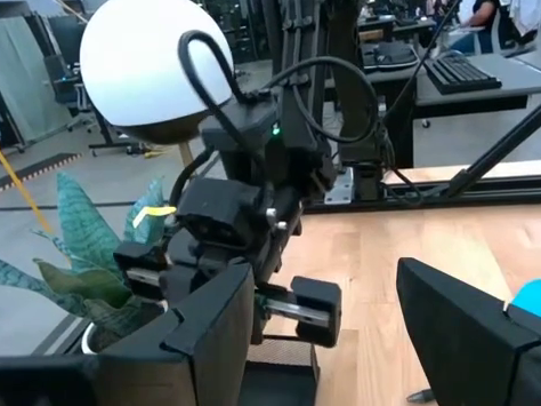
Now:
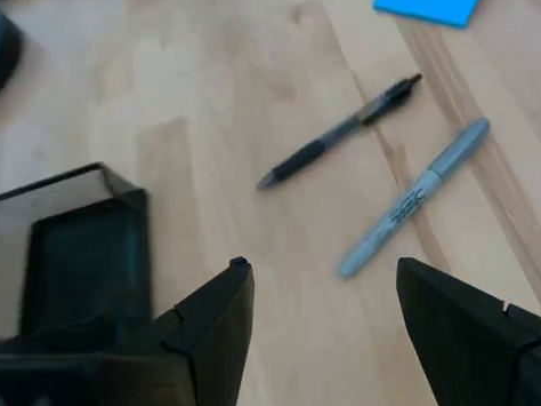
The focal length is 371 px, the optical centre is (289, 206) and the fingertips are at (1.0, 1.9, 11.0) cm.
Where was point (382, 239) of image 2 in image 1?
out of view
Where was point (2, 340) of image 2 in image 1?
out of view
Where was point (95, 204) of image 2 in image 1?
[297, 366]
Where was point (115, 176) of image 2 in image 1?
[314, 354]
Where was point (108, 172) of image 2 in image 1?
[313, 350]
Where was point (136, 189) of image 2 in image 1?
[319, 366]
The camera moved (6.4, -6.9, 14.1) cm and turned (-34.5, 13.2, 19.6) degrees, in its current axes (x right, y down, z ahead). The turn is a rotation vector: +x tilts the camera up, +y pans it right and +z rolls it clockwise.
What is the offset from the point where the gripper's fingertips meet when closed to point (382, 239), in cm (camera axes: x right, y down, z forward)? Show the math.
Match in image 1: out of view, so can't triangulate
Depth by eye ≈ 23.3 cm
Right of the camera = (x − centre x) × depth ÷ focal length = (382 − 289) × 23.3 ÷ 371 = 5.8 cm
Down from the camera = (y − centre y) × depth ÷ focal length = (239 − 206) × 23.3 ÷ 371 = 2.1 cm
Offset = (right, down, depth) − fingertips = (5.8, 2.1, 23.3) − (1.0, 1.9, 11.0) = (4.8, 0.2, 12.3) cm
Between the fingers? no
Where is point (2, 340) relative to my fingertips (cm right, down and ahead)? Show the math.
Match in image 1: out of view, so can't triangulate
Depth by eye ≈ 23.4 cm
Right of the camera ≈ -18.4 cm
Down from the camera ≈ 8.6 cm
Offset = (right, down, depth) − fingertips = (-18.4, 8.6, 23.4) − (1.0, 1.9, 11.0) = (-19.4, 6.7, 12.4) cm
Between the fingers? no
